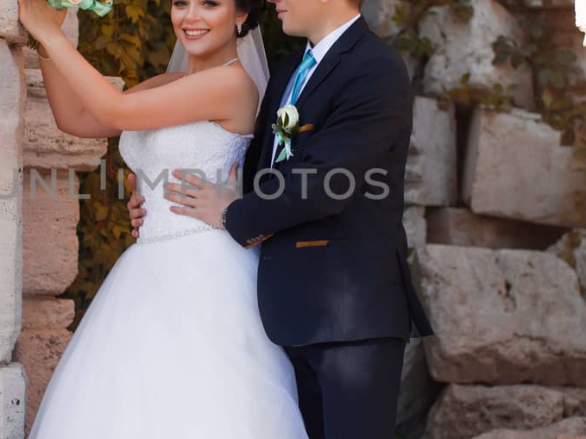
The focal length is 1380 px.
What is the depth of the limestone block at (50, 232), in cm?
427.0
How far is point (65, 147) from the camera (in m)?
4.266
